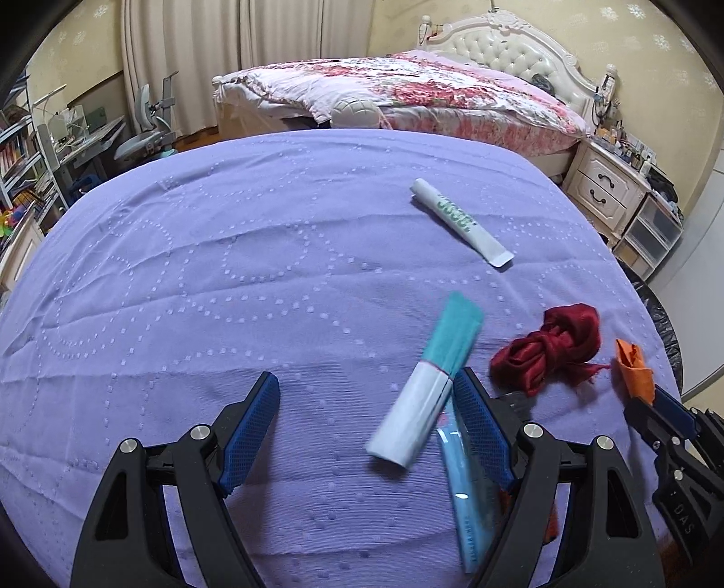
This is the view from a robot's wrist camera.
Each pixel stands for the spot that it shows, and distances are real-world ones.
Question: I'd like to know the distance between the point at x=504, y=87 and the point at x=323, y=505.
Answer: ~1.885 m

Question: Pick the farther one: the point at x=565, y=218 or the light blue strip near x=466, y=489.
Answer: the point at x=565, y=218

